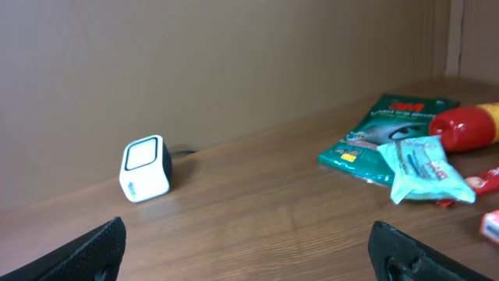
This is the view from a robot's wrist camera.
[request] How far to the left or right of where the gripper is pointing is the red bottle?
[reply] Right 29.5 cm.
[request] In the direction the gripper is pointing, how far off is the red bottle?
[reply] 24.6 cm.
